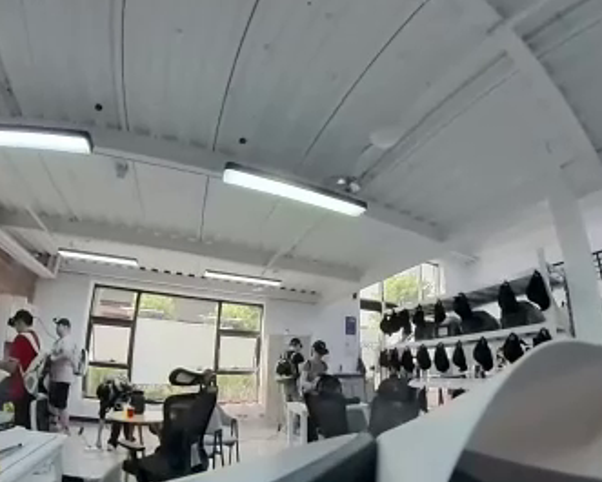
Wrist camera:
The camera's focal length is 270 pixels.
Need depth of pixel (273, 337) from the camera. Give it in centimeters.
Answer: 472.4
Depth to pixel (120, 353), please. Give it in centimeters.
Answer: 421.2
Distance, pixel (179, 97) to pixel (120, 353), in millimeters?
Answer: 4252
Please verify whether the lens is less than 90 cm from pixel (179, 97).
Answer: No.
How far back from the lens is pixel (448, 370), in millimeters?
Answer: 2103
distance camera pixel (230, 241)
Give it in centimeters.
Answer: 392.4
